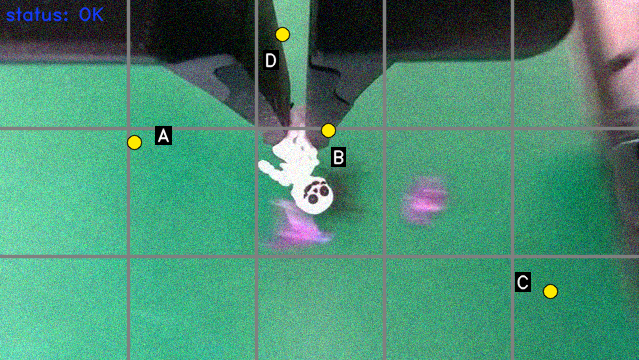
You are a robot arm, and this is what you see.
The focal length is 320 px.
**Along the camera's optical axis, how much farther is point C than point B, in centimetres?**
7.2

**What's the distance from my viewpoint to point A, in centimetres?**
14.4

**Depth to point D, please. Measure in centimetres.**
15.7

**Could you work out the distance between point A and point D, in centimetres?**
8.5

